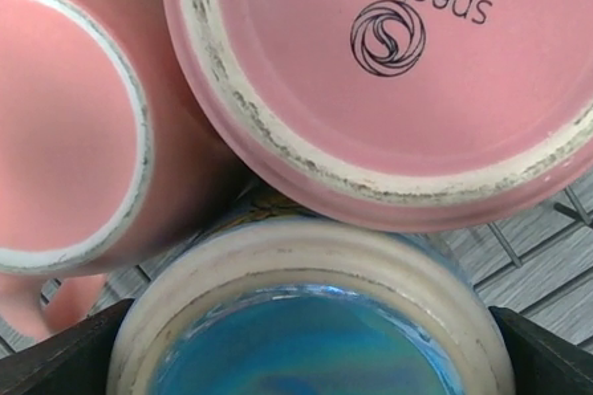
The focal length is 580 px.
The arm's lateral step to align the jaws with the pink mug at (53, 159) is 1.9 inches left.
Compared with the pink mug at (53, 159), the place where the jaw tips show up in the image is lower.
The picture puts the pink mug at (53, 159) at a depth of 4.3 inches.
